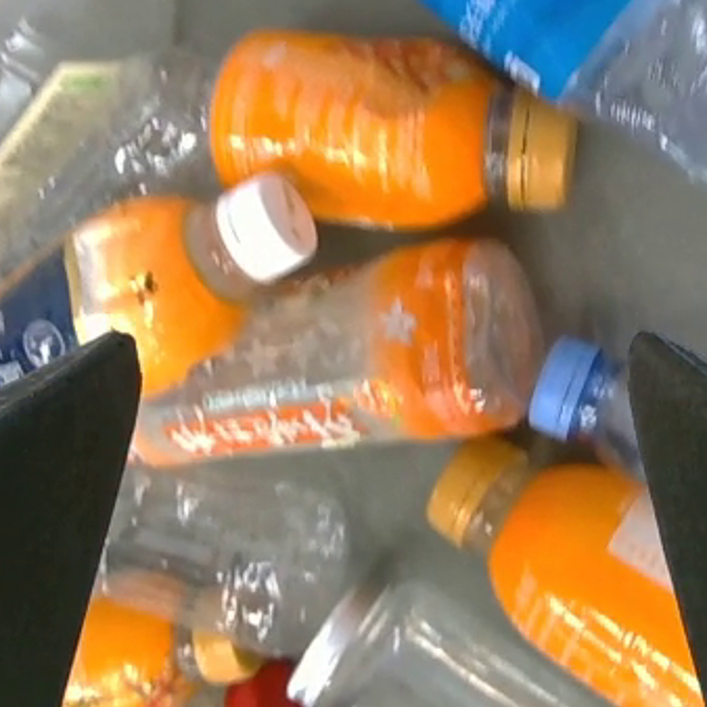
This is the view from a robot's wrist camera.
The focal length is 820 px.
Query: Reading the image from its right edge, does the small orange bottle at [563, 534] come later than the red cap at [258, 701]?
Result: no
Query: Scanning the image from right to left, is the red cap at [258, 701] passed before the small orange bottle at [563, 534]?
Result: no
